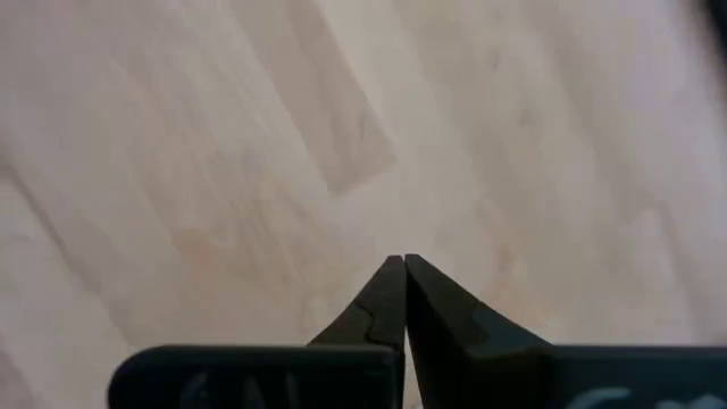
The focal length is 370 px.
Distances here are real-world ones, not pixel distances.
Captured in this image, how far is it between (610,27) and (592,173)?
0.11 metres

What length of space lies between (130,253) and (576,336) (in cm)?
29.9

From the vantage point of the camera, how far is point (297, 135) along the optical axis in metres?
0.21

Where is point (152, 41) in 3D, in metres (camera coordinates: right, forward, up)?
(-0.114, 0.195, 0.089)

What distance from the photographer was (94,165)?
190 mm

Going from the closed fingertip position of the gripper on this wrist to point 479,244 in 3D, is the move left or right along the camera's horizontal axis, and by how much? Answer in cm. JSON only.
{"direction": "right", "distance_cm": 6.7}

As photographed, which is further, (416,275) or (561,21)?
(561,21)

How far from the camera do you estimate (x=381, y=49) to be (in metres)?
0.23

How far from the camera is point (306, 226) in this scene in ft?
0.71

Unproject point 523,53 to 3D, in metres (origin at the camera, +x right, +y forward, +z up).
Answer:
(0.110, 0.250, 0.105)

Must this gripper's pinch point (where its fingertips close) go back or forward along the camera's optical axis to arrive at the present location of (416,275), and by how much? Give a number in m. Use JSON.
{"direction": "back", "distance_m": 0.022}

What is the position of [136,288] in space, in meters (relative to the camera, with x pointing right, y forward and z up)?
(-0.123, 0.196, -0.045)

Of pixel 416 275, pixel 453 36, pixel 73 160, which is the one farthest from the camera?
pixel 453 36

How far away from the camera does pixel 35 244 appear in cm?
18.4

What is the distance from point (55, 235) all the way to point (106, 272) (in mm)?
30

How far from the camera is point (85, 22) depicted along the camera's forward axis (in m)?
0.19

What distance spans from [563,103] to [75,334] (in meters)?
0.33

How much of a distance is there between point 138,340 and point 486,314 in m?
0.20

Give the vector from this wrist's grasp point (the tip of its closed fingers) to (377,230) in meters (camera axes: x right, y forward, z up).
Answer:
(-0.002, 0.119, 0.003)

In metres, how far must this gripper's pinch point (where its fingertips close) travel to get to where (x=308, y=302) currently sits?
0.12

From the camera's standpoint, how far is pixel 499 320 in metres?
0.07

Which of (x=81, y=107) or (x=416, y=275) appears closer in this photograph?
(x=416, y=275)

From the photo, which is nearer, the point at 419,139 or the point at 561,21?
the point at 419,139

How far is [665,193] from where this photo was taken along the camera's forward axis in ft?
0.93

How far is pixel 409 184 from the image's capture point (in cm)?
23.2

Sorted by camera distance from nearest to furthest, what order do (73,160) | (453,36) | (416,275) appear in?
1. (416,275)
2. (73,160)
3. (453,36)
